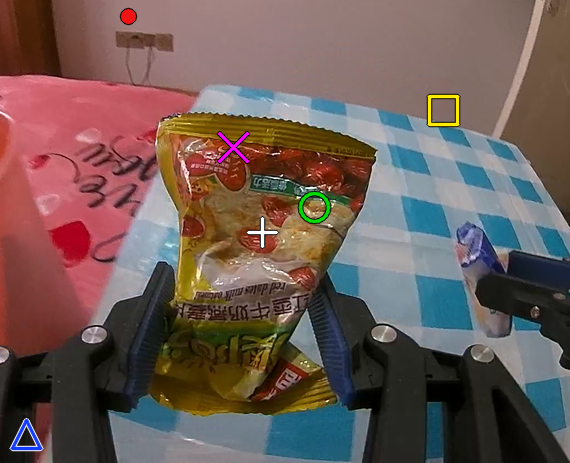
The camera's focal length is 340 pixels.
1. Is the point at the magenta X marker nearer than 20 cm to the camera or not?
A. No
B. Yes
B
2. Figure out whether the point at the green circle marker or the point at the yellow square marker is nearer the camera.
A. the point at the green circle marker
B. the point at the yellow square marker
A
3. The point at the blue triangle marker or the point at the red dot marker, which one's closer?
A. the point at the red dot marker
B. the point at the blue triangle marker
B
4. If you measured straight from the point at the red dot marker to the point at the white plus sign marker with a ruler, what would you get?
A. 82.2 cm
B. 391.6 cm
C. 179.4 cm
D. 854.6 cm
C
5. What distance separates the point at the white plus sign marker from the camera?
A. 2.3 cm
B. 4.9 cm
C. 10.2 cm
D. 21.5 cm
C
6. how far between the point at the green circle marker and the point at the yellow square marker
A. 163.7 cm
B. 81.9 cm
A
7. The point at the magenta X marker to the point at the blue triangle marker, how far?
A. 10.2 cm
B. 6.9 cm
A
